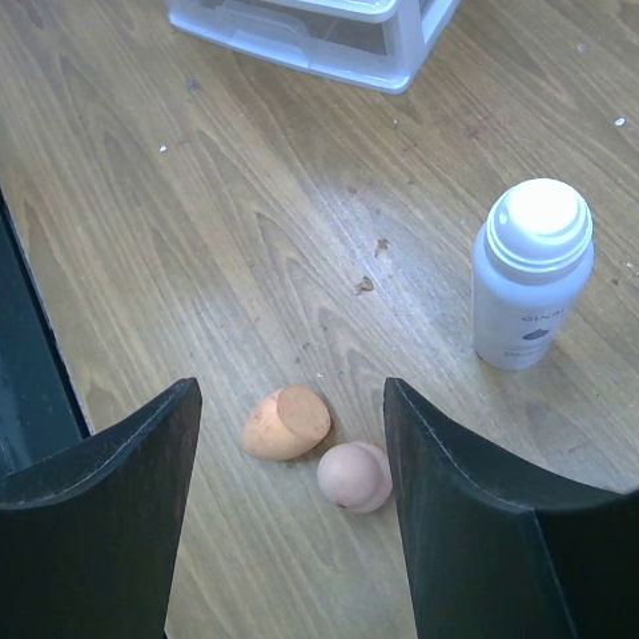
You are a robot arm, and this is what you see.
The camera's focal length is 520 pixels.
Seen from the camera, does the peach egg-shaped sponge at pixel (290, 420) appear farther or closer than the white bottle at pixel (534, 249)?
farther
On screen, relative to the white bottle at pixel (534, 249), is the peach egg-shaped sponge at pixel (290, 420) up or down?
down
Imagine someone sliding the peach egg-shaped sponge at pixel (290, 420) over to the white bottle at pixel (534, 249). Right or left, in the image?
right
